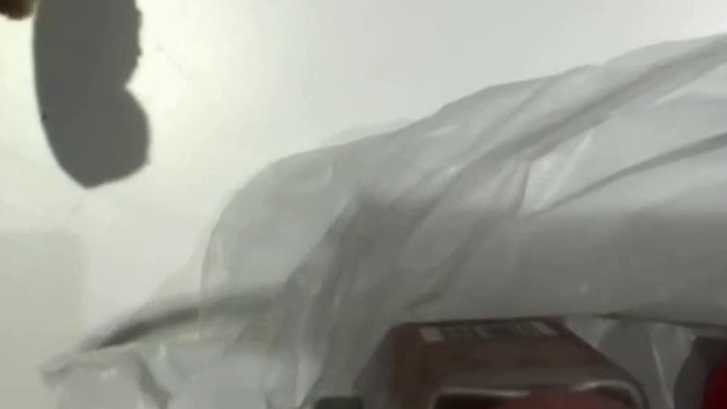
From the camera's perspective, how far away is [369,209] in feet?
0.656

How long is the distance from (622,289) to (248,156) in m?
0.098

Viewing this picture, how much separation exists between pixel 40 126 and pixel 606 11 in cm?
14.2

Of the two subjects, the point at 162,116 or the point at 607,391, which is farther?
the point at 162,116

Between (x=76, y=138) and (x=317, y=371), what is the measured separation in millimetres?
101

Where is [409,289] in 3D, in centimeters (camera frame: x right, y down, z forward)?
(1.0, 1.7, 20.5)

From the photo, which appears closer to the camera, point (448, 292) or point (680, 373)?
point (448, 292)

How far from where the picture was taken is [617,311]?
0.218 metres

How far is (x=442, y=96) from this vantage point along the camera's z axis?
0.257 m

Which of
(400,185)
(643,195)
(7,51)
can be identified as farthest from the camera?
(7,51)

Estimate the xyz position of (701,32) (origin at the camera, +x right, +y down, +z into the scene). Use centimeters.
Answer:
(8.6, -4.4, 25.8)

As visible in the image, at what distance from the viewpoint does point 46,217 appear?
256 millimetres

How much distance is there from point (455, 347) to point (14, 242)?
11.8 centimetres

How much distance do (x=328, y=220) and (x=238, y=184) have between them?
25mm

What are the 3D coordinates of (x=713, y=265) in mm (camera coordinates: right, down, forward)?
(76, 13, 215)

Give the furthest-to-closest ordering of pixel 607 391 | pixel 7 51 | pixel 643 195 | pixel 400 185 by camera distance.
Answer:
1. pixel 7 51
2. pixel 643 195
3. pixel 400 185
4. pixel 607 391

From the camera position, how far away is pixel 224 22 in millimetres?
255

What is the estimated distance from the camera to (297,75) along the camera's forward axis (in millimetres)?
256

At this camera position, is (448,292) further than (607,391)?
Yes

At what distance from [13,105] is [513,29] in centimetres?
12.3

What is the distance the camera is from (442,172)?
0.195 m

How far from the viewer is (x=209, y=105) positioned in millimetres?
256

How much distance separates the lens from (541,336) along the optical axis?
0.213m
